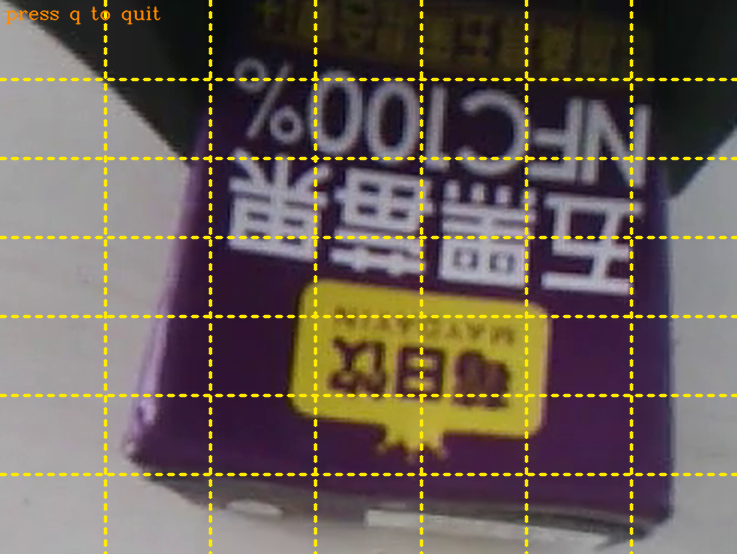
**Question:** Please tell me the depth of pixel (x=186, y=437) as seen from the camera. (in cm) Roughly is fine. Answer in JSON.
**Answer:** {"value_cm": 9}

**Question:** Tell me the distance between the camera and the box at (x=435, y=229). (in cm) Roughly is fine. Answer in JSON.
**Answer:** {"value_cm": 9}

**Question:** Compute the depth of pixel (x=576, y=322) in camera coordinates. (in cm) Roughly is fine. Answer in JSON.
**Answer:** {"value_cm": 9}

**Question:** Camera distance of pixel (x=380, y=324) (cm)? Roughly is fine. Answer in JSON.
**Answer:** {"value_cm": 9}

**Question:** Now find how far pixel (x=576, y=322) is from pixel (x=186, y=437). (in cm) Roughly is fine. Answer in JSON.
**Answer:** {"value_cm": 3}

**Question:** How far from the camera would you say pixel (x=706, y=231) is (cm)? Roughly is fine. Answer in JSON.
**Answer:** {"value_cm": 13}

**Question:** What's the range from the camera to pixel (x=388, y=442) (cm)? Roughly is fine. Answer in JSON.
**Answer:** {"value_cm": 9}

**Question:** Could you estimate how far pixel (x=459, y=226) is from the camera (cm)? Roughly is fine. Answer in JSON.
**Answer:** {"value_cm": 9}

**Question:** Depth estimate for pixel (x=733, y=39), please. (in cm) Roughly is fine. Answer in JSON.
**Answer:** {"value_cm": 8}

